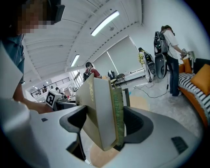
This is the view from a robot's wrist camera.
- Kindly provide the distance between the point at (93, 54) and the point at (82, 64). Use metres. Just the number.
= 1.6
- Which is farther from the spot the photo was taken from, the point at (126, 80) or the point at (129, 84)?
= point at (126, 80)
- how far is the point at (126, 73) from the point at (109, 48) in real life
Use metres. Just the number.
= 2.0
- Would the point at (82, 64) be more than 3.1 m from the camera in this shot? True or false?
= True
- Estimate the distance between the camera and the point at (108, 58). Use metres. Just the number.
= 3.3
